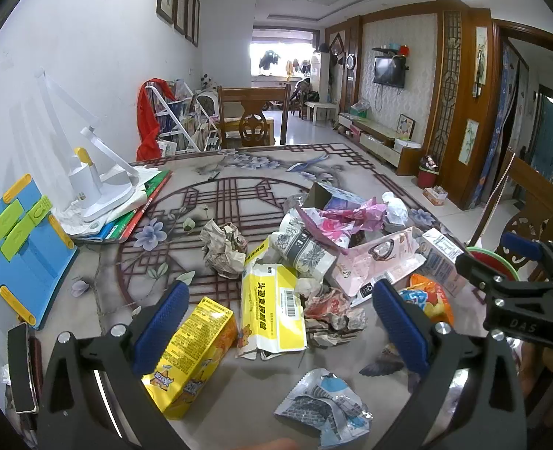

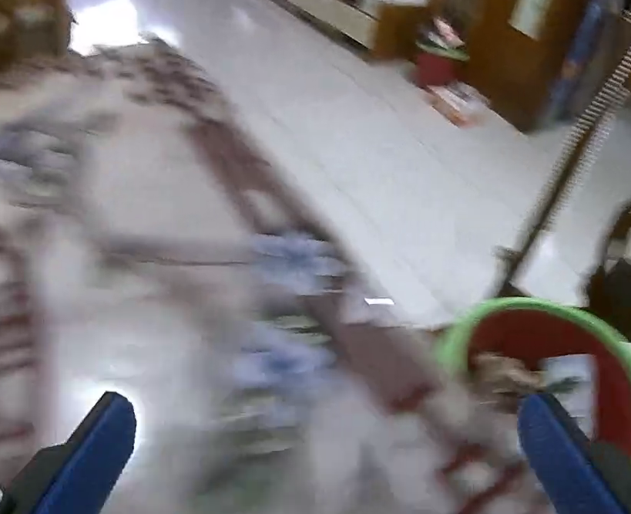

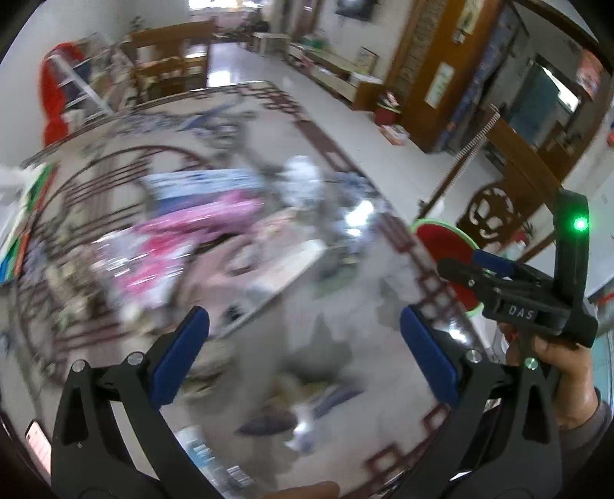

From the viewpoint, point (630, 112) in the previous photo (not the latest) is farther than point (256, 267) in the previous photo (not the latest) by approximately 2.51 metres.
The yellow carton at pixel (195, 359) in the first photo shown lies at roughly 0.16 metres from the camera.
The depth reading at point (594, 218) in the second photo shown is 1.81 metres.
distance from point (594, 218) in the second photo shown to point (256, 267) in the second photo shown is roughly 1.93 metres
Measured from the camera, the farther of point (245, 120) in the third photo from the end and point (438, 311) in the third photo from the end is point (245, 120) in the third photo from the end.
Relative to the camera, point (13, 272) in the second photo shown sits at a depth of 0.32 metres.
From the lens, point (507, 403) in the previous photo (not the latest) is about 0.49 metres away.
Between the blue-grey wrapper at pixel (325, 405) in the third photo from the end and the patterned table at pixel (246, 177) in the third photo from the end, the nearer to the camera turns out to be the blue-grey wrapper.
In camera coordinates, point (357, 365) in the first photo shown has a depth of 0.21 metres.
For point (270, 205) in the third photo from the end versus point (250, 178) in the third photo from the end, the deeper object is point (250, 178) in the third photo from the end.
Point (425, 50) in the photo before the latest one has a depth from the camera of 2.18 metres.
